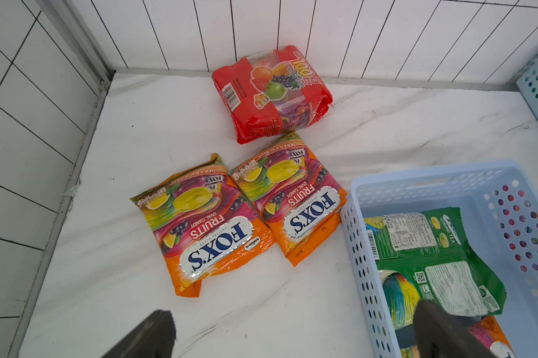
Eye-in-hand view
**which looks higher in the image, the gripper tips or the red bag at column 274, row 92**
the red bag at column 274, row 92

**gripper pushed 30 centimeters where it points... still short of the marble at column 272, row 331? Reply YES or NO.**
NO

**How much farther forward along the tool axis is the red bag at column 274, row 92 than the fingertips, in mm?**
about 329 millimeters

